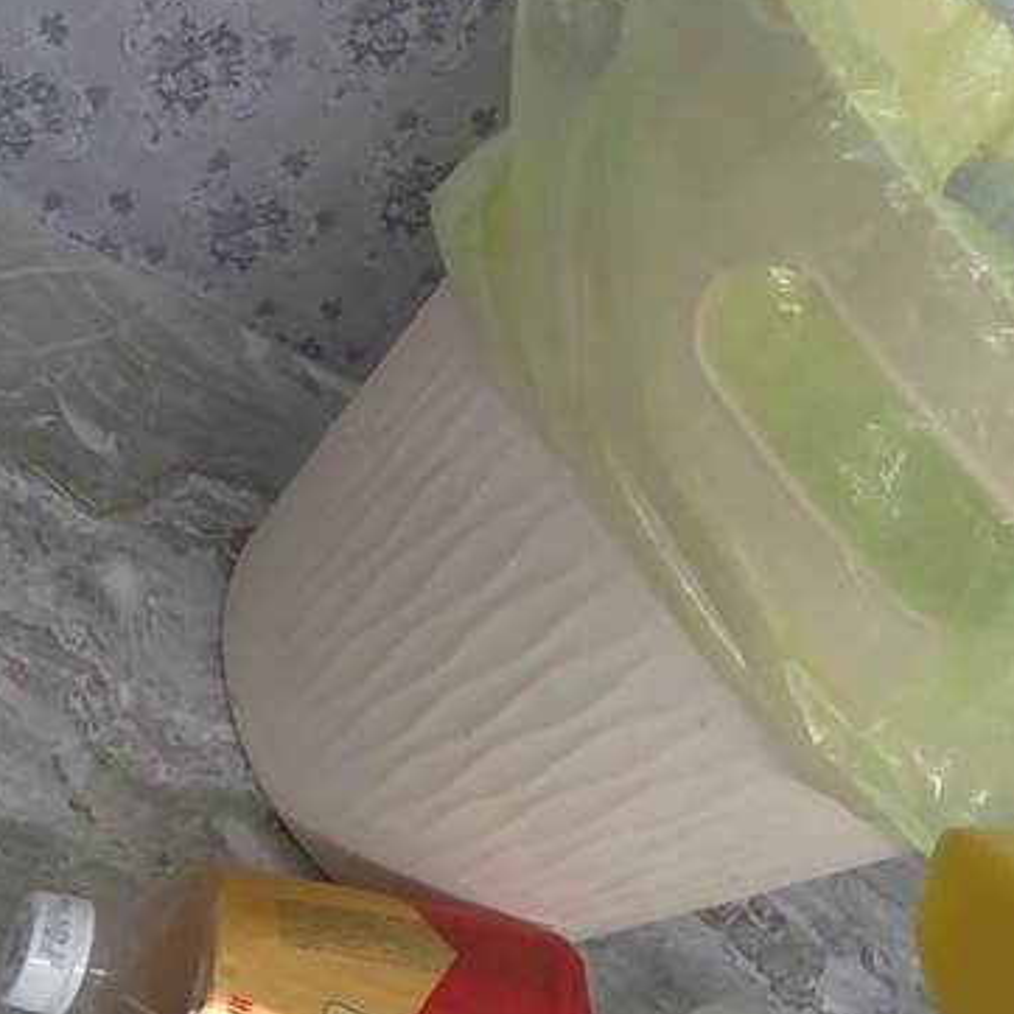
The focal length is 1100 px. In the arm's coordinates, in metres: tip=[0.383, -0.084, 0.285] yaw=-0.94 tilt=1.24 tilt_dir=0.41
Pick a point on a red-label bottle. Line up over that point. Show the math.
Red-label bottle: pixel (359, 1004)
Spot straight below the gripper: below the image
Gap right in the image ~ 0.124 m
Gap up in the image ~ 0.060 m
Image right, in the arm's axes = (cos(yaw), sin(yaw)) = (cos(-0.94), sin(-0.94)) = (0.590, -0.808)
Image up, in the arm's axes = (-sin(yaw), cos(yaw)) = (0.808, 0.590)
Move = gap right * image right + gap up * image up = 0.124 * (0.590, -0.808) + 0.060 * (0.808, 0.590) = (0.122, -0.065) m
Target = tip + move = (0.383, -0.084) + (0.122, -0.065) = (0.505, -0.149) m
Distance to move = sqrt(0.122**2 + (-0.065)**2) = 0.138 m
Lined up already (within 0.02 m)? 0.138 >= 0.02, so no
